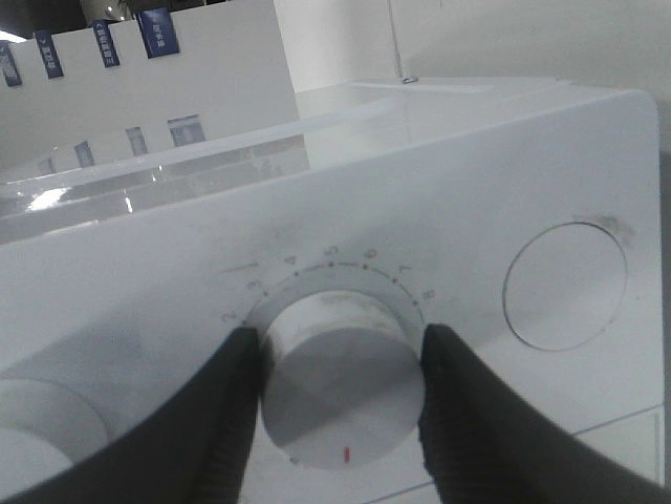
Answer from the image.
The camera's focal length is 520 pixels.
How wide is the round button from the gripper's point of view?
Around 3.5 centimeters, I'd say.
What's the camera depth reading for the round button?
Around 13.8 centimeters.
